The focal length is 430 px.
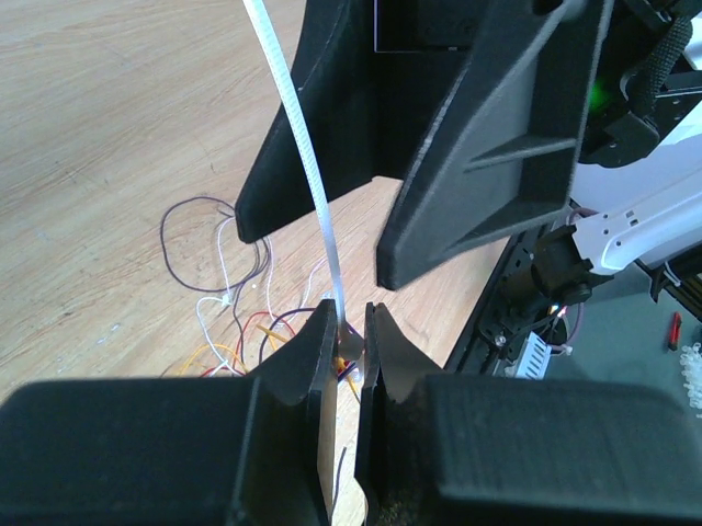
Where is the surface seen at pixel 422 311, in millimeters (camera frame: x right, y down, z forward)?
(93, 62, 558)

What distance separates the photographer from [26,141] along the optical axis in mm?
443

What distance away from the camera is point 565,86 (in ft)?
0.416

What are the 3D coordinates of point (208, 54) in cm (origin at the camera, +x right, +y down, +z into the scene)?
(-20.4, -30.1, 60.9)

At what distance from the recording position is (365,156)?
177 millimetres

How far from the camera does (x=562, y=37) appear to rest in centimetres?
12.2

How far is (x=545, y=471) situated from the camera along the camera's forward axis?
0.030 meters

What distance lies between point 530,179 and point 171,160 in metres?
0.464

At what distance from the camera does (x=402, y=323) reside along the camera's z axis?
0.536 metres

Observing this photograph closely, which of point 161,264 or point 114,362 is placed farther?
point 161,264

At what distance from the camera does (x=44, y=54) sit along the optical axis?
49.9 cm

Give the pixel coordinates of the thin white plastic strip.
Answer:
[313, 175]

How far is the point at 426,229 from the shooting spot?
108mm

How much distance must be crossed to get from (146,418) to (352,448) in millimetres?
446

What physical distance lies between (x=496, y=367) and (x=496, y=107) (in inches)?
19.90

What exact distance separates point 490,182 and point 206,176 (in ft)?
1.480

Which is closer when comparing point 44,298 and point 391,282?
point 391,282

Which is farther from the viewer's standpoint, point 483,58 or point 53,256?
point 53,256
